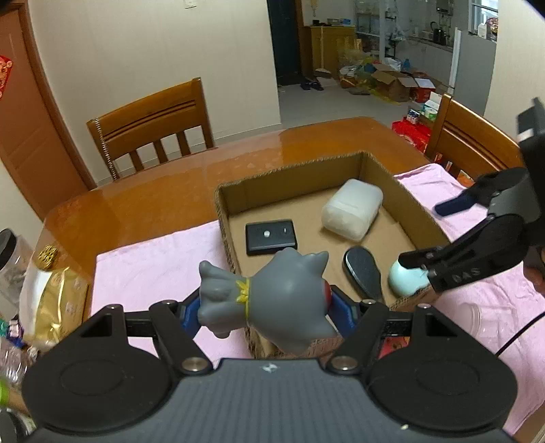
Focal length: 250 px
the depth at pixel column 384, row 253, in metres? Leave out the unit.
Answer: 0.315
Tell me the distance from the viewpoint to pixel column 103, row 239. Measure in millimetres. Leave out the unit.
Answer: 414
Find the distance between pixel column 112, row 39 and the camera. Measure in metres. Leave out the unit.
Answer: 1.151
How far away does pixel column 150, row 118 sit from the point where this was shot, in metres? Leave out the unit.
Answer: 0.672
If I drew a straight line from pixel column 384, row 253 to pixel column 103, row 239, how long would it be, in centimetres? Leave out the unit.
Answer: 48.4
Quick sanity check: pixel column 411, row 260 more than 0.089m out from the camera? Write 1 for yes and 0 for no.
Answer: 1
